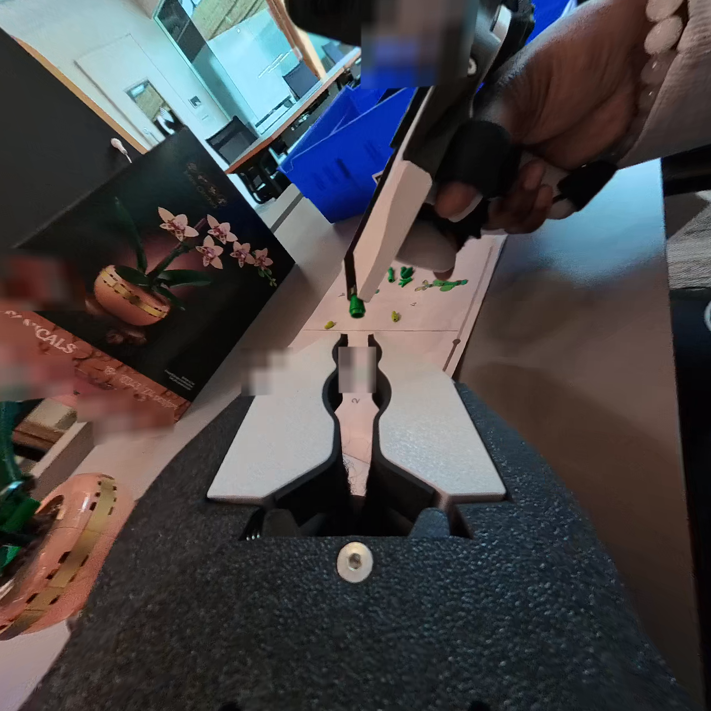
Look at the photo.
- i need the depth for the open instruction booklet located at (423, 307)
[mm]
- Around 227 mm.
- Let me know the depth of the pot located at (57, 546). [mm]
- It's roughly 157 mm from the lens.
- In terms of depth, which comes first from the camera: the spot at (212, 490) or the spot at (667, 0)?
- The spot at (212, 490) is the nearer one.
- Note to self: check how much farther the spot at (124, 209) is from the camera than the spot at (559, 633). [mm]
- The spot at (124, 209) is farther by 241 mm.
